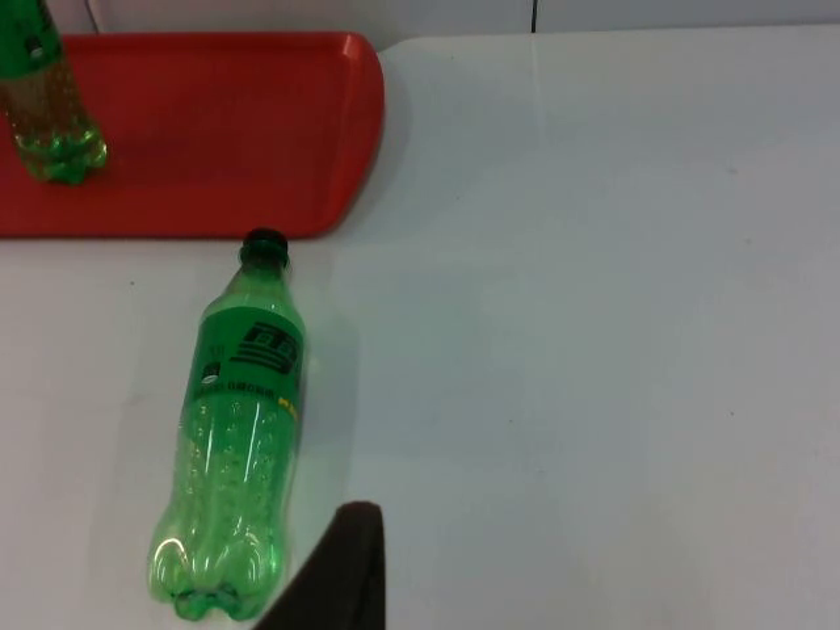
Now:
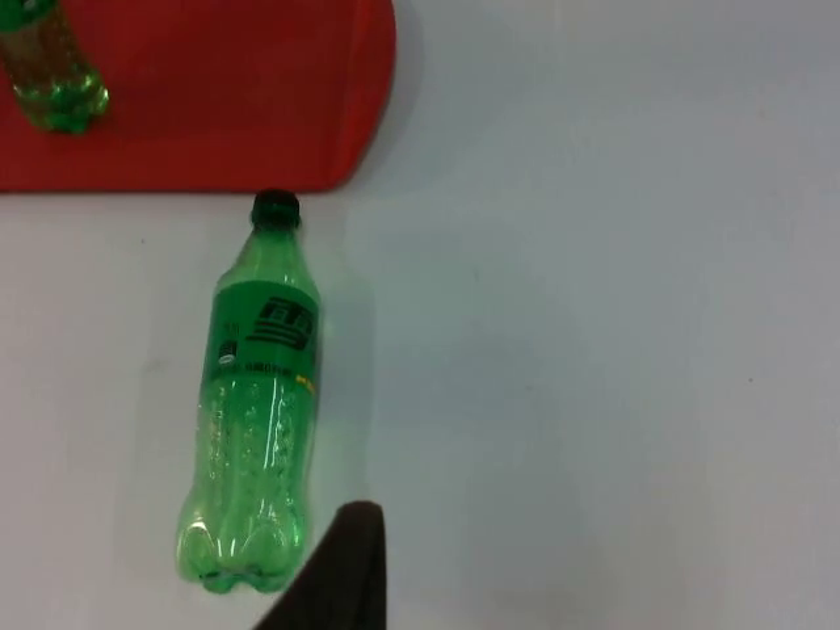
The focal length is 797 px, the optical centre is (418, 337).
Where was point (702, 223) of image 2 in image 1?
[680, 268]
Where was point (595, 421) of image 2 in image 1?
[578, 451]
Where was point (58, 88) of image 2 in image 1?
[57, 141]
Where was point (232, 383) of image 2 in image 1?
[214, 402]
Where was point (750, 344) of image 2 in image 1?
[730, 378]
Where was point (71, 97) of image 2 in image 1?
[70, 150]
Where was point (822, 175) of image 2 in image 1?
[793, 225]
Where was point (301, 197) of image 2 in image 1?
[289, 241]
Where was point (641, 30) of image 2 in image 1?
[616, 100]
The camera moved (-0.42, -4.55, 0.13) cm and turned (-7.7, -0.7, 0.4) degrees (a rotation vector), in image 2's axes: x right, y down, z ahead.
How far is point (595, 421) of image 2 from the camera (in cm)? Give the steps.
Same point in image 1: (578, 451)
Lens distortion: small
Without the rotation = (578, 451) rotated by (7.7, 0.7, -0.4) degrees = (587, 342)
Parallax in y = 342 - 421 = -79 px
Pixels from centre = 342 - 337 = 5 px
Depth = (focal length * move down - pixels from centre * move ahead) / parallax = (797 * (-4.55) - 5 * 0.13) / (-79) = (-3626.35 - 0.65) / (-79) = -3627 / (-79) = 45.9 cm
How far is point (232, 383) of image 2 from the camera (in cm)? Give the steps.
Same point in image 1: (214, 402)
Lens distortion: small
Without the rotation = (214, 402) rotated by (7.7, 0.7, -0.4) degrees = (225, 296)
Parallax in y = 296 - 383 = -87 px
Pixels from centre = 296 - 337 = -41 px
Depth = (focal length * move down - pixels from centre * move ahead) / parallax = (797 * (-4.55) - (-41) * 0.13) / (-87) = (-3626.35 - (-5.33)) / (-87) = -3621.02 / (-87) = 41.6 cm
